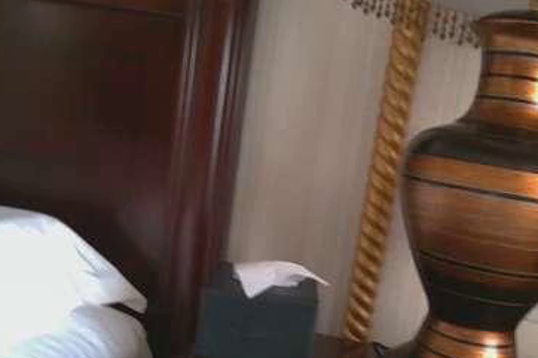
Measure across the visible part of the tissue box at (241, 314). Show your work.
Actual size ~ 13.5 cm
Edge pixels: (201, 310), (315, 323)
Apparent size = sqrt((315 - 201)**2 + (323 - 310)**2) = 115 px
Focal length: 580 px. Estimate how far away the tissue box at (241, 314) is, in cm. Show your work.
Distance = focal length * actual size / apparent size = 580 * 13.5 / 115 = 68.1 cm
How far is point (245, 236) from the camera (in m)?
0.911
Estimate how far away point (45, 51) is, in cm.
82.0
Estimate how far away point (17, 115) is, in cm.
85.0
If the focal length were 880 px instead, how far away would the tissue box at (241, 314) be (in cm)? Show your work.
Distance = focal length * actual size / apparent size = 880 * 13.5 / 115 = 103.3 cm
